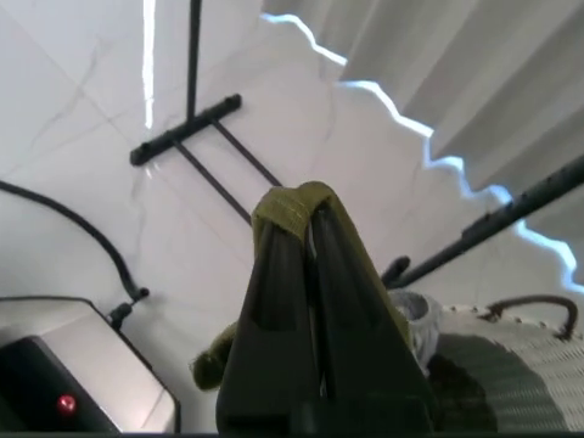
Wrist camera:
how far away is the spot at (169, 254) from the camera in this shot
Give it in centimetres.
100.2 centimetres
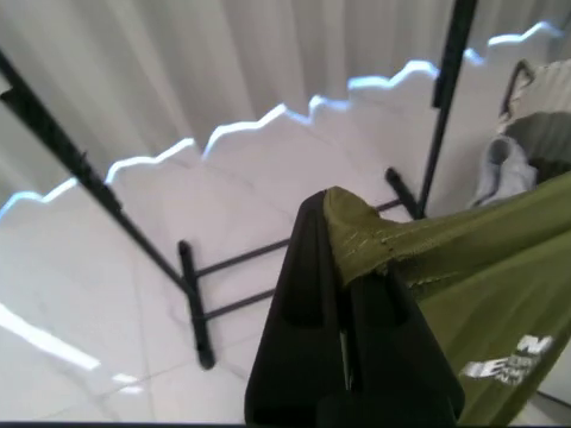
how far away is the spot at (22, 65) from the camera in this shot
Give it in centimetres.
110.9 centimetres
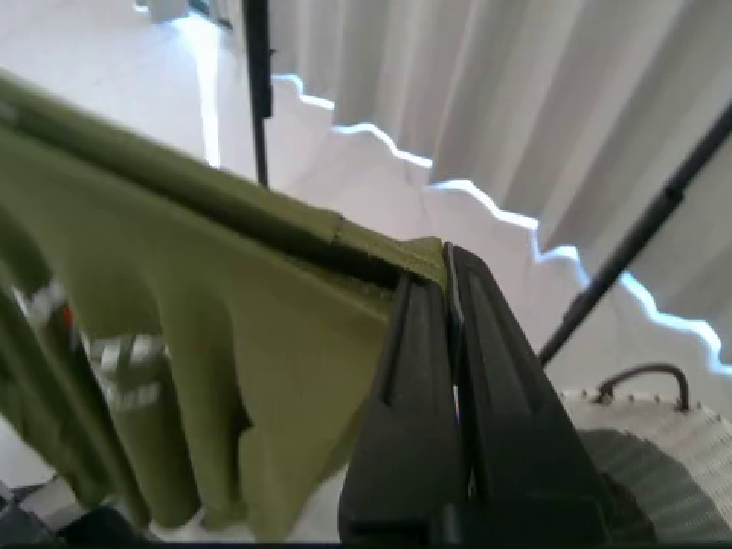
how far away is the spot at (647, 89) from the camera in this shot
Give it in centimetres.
107.9 centimetres
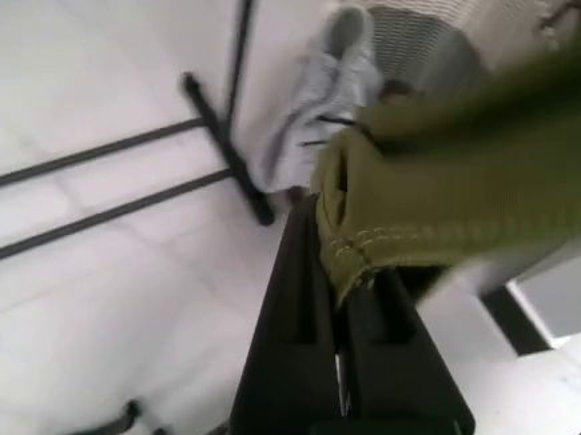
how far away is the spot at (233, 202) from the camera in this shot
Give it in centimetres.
91.1 centimetres
